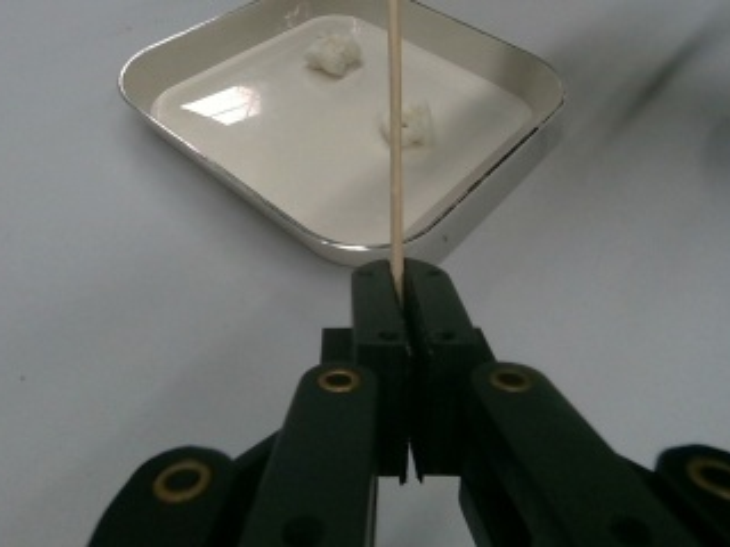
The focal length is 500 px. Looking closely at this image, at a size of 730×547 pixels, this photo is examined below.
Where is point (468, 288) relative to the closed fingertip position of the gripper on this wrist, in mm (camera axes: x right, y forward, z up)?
(31, 59, 2)

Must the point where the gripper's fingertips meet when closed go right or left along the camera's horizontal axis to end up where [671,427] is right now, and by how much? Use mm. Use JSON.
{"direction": "right", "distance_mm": 85}

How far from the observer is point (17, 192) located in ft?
0.593

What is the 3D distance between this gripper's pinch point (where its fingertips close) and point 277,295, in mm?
61

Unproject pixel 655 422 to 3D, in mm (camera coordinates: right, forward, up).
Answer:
(86, 149, -44)

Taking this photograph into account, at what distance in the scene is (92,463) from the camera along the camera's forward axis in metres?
0.128

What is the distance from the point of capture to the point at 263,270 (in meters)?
0.170

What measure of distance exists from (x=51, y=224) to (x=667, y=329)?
0.714ft

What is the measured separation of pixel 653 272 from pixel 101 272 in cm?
19.5

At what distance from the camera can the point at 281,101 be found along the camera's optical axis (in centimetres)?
22.2

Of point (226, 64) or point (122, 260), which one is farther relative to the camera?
point (226, 64)

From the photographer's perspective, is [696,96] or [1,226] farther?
[696,96]

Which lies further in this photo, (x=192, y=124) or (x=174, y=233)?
(x=192, y=124)

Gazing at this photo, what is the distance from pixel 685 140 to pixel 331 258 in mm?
181

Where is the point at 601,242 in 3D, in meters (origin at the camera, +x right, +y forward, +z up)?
(0.089, 0.191, 0.012)

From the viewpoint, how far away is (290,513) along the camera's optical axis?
0.160 feet

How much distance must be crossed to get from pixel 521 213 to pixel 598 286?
0.131 feet

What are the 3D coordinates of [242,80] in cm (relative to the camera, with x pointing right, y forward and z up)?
(-5.7, 22.9, 9.0)

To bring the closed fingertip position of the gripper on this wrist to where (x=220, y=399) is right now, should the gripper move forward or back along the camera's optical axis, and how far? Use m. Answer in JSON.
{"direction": "forward", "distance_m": 0.028}

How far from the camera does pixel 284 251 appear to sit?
17.5 centimetres

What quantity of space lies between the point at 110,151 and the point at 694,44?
1.036 ft

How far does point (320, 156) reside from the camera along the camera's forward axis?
0.666 ft

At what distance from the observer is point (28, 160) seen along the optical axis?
0.191m

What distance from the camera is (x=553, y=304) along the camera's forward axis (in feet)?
0.564

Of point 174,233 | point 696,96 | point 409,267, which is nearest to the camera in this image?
point 409,267

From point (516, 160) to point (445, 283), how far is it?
140 millimetres

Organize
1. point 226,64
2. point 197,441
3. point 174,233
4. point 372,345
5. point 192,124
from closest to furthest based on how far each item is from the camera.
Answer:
point 372,345, point 197,441, point 174,233, point 192,124, point 226,64
